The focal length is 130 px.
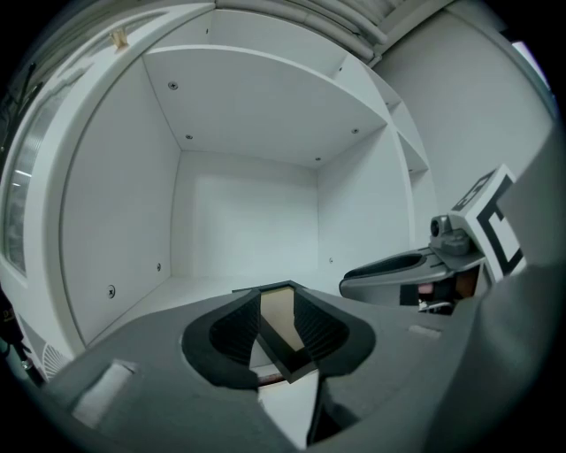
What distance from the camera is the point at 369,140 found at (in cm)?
21.7

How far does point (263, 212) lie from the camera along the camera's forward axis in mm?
335

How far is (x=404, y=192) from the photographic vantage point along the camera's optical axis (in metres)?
0.17

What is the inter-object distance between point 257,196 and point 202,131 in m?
0.19

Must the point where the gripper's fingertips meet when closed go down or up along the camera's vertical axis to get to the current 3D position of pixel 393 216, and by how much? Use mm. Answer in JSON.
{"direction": "up", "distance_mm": 67}

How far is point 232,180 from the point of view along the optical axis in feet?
1.02

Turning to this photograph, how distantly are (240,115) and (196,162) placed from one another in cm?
16.9

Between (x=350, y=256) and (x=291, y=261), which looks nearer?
(x=350, y=256)

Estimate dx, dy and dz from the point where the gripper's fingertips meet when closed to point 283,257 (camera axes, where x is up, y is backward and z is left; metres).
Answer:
(-0.033, -0.238, 0.002)

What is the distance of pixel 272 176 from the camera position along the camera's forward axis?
345 mm

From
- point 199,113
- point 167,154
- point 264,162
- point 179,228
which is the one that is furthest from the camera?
point 264,162

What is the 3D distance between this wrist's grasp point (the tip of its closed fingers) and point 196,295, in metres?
0.19

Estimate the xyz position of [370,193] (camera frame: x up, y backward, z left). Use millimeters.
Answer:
(61, -229, -175)

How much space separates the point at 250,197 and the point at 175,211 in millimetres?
184

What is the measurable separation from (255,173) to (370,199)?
27.3cm

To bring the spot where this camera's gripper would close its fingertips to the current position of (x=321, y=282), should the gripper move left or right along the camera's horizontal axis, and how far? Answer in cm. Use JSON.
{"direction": "right", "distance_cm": 8.6}

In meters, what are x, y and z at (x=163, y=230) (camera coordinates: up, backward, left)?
(-0.012, -0.221, 0.241)

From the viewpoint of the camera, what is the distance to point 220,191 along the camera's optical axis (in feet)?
0.98

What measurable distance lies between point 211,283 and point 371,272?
288 millimetres

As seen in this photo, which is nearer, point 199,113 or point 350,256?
point 199,113

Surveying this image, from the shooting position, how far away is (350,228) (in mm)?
277

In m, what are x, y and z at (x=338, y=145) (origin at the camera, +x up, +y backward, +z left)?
(0.181, -0.267, -0.131)

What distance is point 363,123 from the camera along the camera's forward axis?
18.9 cm

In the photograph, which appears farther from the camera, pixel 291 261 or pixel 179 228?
pixel 291 261

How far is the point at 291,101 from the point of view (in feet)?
0.53

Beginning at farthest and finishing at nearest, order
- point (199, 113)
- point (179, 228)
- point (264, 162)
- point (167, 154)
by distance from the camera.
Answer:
point (264, 162) > point (179, 228) > point (167, 154) > point (199, 113)

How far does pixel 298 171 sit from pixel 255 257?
0.27 m
